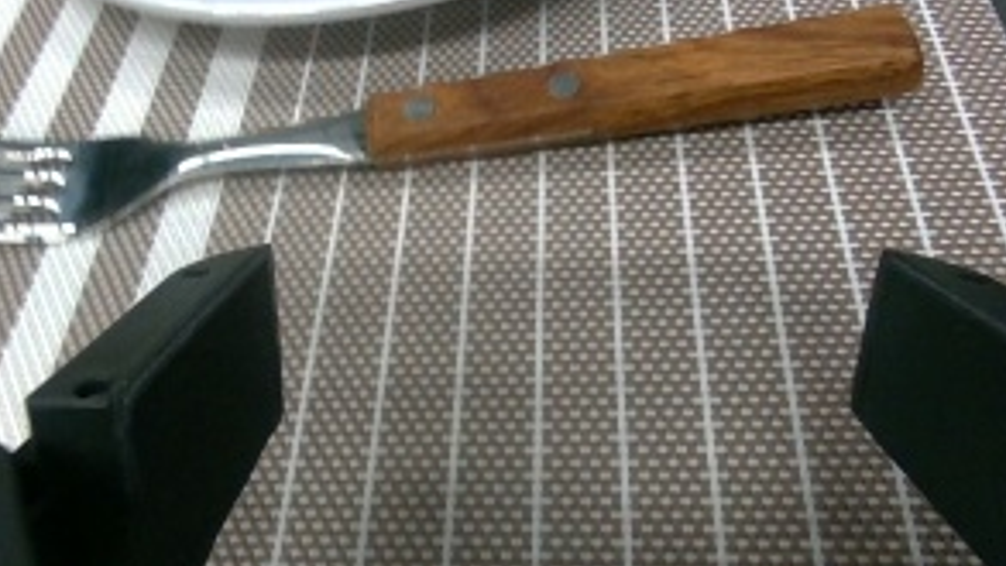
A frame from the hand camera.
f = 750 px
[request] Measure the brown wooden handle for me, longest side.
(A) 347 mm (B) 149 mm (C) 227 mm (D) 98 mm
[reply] D
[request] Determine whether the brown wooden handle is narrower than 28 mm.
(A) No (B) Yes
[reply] B
